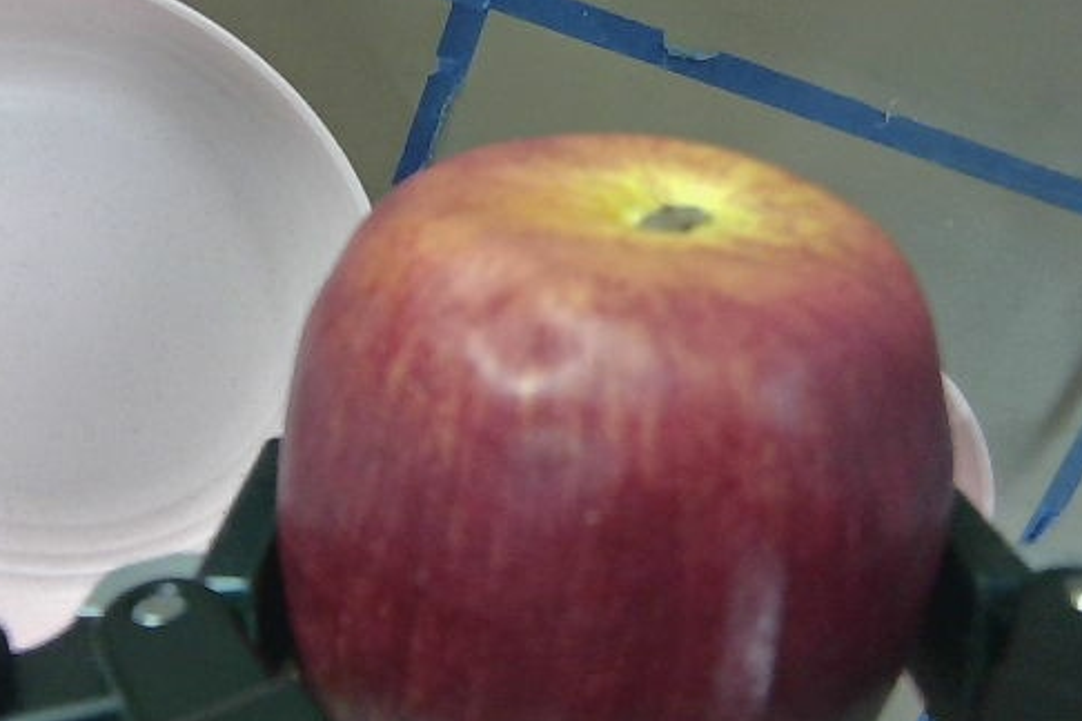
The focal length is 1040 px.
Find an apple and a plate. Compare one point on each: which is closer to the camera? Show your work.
Apple: at (615, 479), depth ~ 9.6 cm
Plate: at (67, 219), depth ~ 29.0 cm
Compare the depths: 9.6 < 29.0
Closer: apple
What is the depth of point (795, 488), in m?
0.099
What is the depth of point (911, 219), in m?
0.320
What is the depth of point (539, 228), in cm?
11.4
